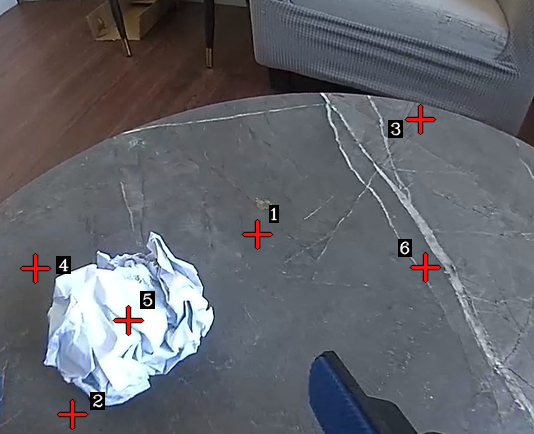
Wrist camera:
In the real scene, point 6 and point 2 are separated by 15cm, point to point.
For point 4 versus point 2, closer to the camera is point 2.
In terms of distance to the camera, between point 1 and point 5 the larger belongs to point 1.
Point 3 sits 25cm from the camera.
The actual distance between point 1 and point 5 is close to 8cm.
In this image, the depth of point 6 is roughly 18cm.
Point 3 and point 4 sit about 23cm from each other.
